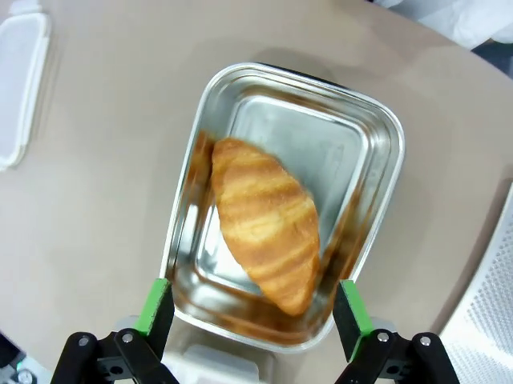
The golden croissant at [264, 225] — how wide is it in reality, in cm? About 6.5 cm.
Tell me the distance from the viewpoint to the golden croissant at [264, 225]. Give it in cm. I'd say 18.3 cm.
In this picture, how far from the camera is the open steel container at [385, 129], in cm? I'd estimate 16.6 cm.
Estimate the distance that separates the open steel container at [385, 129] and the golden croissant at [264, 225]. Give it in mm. Around 97 mm, point to point.
